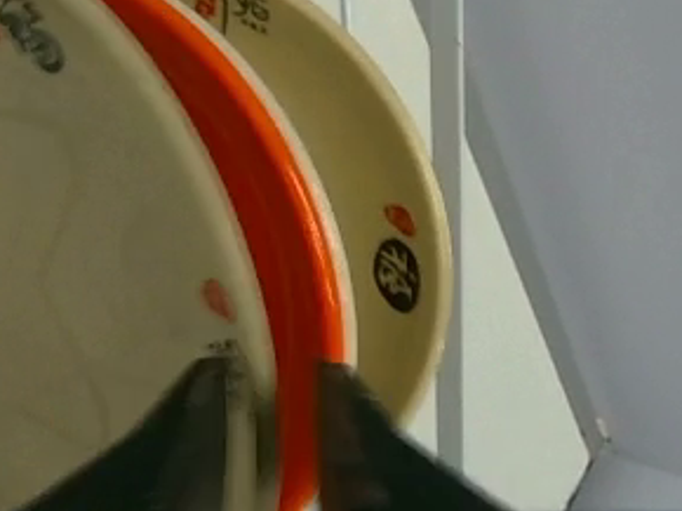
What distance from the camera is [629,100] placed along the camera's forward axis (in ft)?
1.456

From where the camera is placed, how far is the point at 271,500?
0.522 feet

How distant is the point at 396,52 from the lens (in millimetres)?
415

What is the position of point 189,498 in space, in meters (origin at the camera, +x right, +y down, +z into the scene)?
(-0.015, 0.024, 0.092)

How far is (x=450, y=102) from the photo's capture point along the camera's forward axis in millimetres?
259

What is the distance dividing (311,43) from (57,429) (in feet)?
0.328

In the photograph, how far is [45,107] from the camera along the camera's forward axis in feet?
0.525

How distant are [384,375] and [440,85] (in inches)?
3.32

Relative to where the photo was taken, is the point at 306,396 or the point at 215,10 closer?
the point at 306,396

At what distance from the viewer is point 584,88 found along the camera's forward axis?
455 millimetres

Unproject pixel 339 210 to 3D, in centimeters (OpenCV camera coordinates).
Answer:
(-0.1, -1.1, 22.4)

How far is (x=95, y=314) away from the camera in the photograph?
0.170 meters

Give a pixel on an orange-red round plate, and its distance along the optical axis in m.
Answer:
(281,215), 0.168 m

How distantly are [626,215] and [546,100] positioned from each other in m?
0.081

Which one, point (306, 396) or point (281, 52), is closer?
point (306, 396)

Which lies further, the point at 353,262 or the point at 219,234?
the point at 353,262

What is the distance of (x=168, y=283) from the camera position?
0.157 meters

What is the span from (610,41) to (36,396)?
325 millimetres
